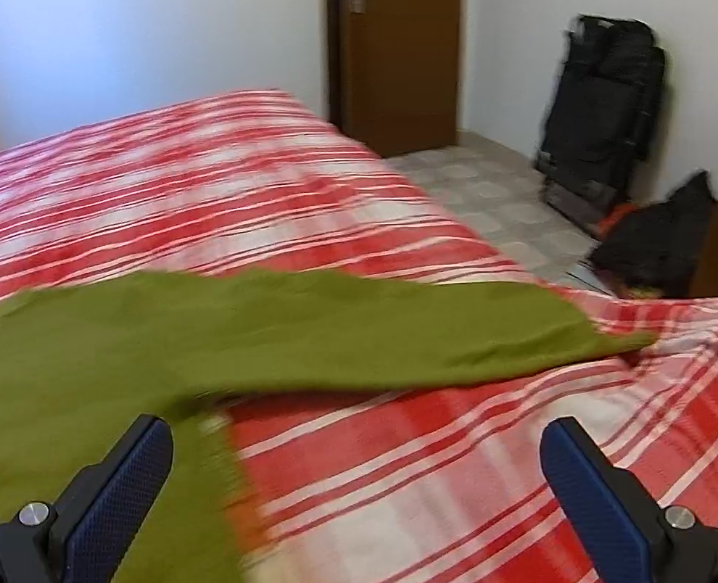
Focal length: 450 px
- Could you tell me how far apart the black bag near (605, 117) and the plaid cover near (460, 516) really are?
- About 1744 millimetres, straight-line.
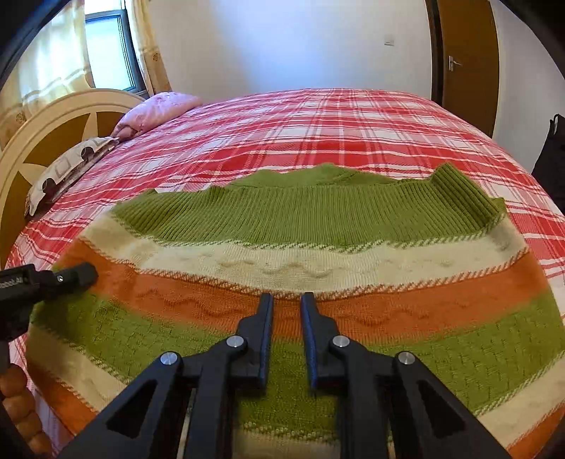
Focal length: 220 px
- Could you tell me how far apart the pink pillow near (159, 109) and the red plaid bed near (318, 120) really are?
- About 1089 millimetres, straight-line.
